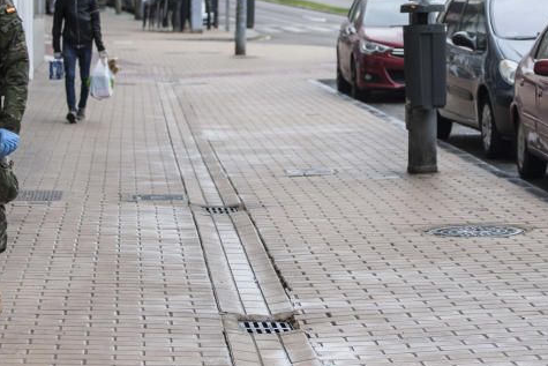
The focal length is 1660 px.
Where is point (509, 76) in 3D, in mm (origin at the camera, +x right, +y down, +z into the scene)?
(2224, -1001, 15553)

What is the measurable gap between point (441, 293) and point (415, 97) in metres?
5.12

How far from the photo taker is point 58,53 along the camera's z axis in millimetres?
20497

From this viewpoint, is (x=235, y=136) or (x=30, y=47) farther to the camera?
(x=30, y=47)

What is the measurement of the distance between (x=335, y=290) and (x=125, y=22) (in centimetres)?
5191

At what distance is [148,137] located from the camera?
17.8 metres

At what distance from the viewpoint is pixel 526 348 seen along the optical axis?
7421 millimetres

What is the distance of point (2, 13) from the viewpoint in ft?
24.4

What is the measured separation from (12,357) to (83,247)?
311cm

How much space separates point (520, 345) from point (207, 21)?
46998 millimetres

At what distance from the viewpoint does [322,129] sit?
18806mm

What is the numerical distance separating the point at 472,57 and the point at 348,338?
924 centimetres

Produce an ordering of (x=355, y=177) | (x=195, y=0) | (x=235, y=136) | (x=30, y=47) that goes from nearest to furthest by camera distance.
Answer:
(x=355, y=177) < (x=235, y=136) < (x=30, y=47) < (x=195, y=0)

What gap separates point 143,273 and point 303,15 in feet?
190

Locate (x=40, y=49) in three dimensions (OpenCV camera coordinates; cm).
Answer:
(-435, -250, 3115)

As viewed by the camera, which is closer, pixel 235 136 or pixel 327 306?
pixel 327 306

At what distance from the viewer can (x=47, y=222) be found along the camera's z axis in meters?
11.2

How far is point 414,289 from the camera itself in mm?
8900

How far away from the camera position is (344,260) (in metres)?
9.85

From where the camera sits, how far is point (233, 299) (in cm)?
876

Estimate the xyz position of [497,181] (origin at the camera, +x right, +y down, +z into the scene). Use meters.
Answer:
(1.84, -0.01, 13.58)

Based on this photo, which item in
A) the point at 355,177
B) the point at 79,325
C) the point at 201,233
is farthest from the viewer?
the point at 355,177

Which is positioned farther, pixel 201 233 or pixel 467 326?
pixel 201 233
